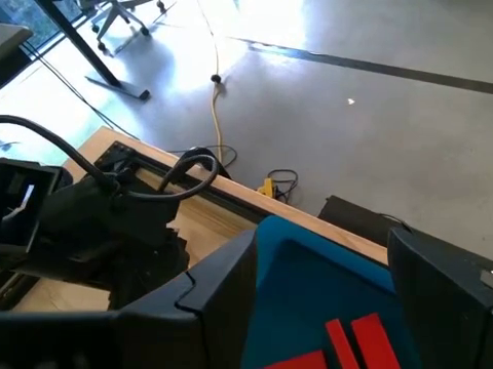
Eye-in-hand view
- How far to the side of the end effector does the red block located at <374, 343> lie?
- Right by 7.0 cm
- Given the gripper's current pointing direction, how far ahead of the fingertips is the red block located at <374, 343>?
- 16.1 cm
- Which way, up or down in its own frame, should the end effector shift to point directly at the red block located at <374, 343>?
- Down
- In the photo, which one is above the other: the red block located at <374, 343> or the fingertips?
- The fingertips
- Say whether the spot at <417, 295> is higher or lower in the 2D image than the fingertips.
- Lower
